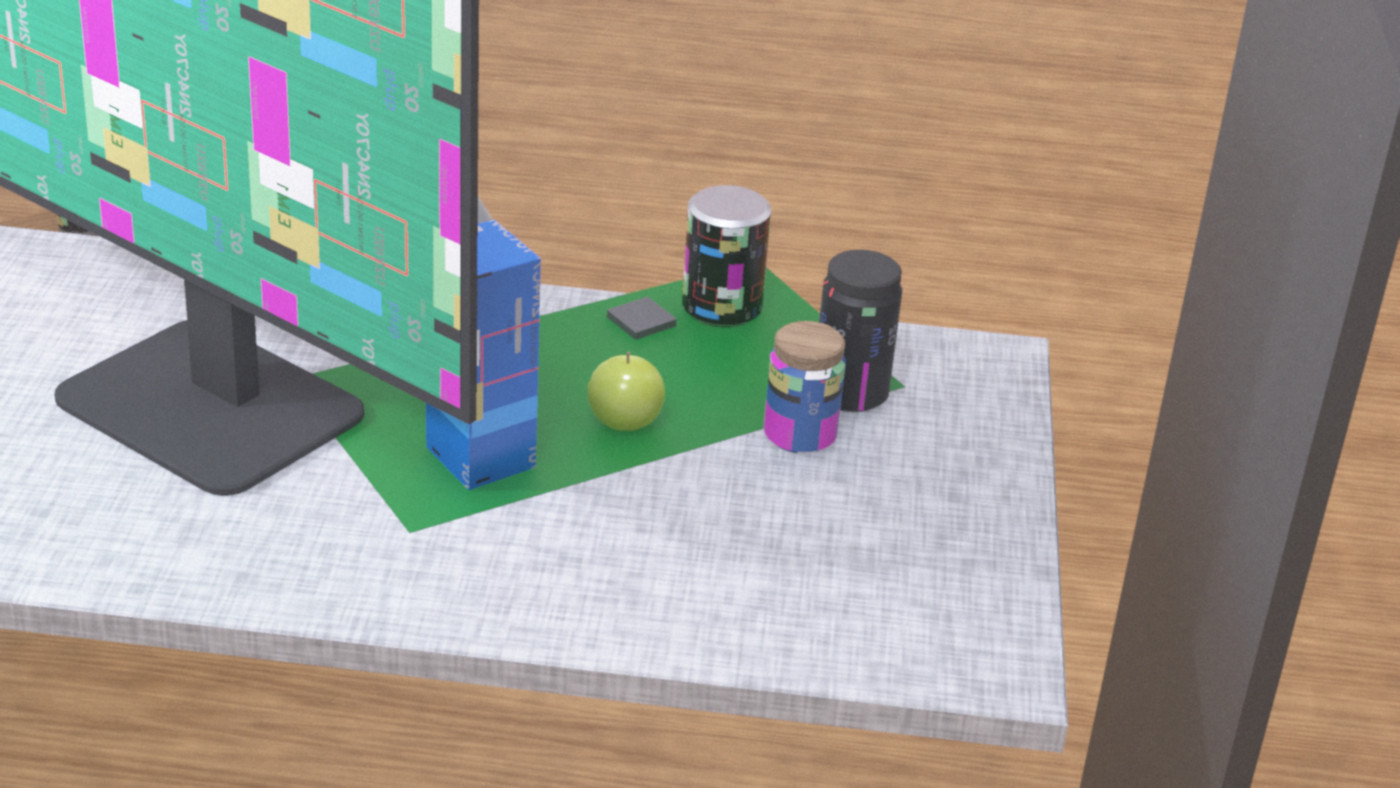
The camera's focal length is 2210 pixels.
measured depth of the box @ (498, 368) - 5.6 ft
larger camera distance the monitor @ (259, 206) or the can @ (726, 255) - The can
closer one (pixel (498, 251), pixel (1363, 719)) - Pixel (498, 251)
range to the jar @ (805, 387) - 5.9 ft
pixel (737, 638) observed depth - 5.4 ft
